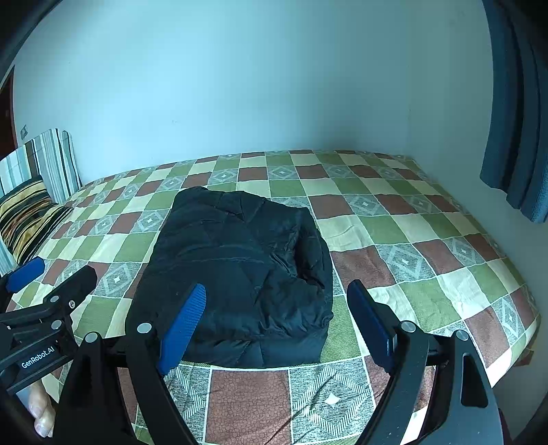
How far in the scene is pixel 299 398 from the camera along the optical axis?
18.5cm

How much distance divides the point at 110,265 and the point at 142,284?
0.840 ft

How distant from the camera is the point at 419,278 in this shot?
1.016 ft

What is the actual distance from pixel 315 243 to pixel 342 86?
2.506ft

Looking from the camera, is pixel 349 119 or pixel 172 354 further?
pixel 349 119

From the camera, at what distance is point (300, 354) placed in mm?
213

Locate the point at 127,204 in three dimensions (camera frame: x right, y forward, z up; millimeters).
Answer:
(-517, 589, 85)

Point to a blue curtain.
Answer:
[514,120]

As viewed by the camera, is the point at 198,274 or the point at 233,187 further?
the point at 233,187

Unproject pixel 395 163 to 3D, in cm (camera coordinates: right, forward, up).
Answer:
(50.7, 76.2, 27.8)

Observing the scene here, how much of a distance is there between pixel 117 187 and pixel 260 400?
929 millimetres

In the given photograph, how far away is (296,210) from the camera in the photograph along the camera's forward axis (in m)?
0.347

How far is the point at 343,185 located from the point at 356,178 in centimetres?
7.6

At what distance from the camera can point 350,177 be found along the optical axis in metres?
0.646

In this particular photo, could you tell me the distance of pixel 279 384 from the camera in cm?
20.2

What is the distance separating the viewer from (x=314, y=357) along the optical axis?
0.215m

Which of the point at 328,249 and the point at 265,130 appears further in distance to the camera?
the point at 265,130

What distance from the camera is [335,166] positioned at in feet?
2.346
